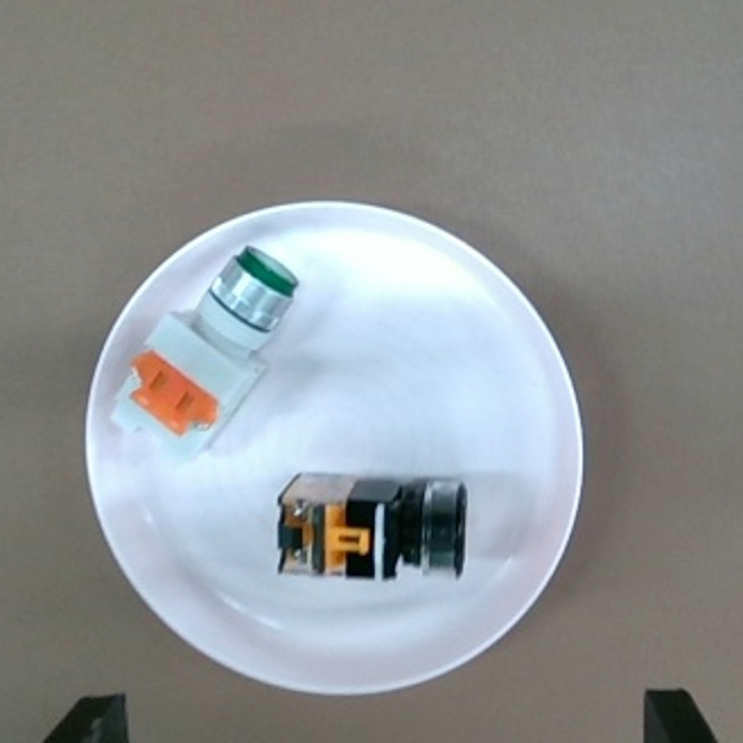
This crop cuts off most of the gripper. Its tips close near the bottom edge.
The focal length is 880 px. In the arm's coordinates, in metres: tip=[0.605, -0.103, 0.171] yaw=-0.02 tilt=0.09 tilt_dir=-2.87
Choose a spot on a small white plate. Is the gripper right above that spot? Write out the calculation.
Small white plate: pixel (475, 308)
Spot straight below the gripper: (446, 497)
Gap right in the image ≈ 0.011 m
Gap up in the image ≈ 0.066 m
Image right, in the arm's axes = (cos(yaw), sin(yaw)) = (cos(-0.02), sin(-0.02)) = (1.000, -0.020)
Image up, in the arm's axes = (-sin(yaw), cos(yaw)) = (0.020, 1.000)
Move = gap right * image right + gap up * image up = 0.011 * (1.000, -0.020) + 0.066 * (0.020, 1.000) = (0.012, 0.066) m
Goal = tip + move = (0.605, -0.103) + (0.012, 0.066) = (0.617, -0.037) m
Distance to move = sqrt(0.012^2 + 0.066^2) = 0.067 m
Lined up (within 0.02 m)? 0.067 >= 0.02, so no
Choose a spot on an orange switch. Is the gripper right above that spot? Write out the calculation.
Orange switch: pixel (373, 531)
Spot straight below the gripper: (446, 497)
Gap right in the image ≈ -0.025 m
Gap up in the image ≈ -0.009 m
Image right, in the arm's axes = (cos(yaw), sin(yaw)) = (cos(-0.02), sin(-0.02)) = (1.000, -0.020)
Image up, in the arm's axes = (-sin(yaw), cos(yaw)) = (0.020, 1.000)
Move = gap right * image right + gap up * image up = -0.025 * (1.000, -0.020) + (-0.009) * (0.020, 1.000) = (-0.025, -0.008) m
Goal = tip + move = (0.605, -0.103) + (-0.025, -0.008) = (0.580, -0.111) m
Distance to move = sqrt((-0.025)^2 + (-0.008)^2) = 0.026 m
Lined up (within 0.02 m)? 0.026 >= 0.02, so no
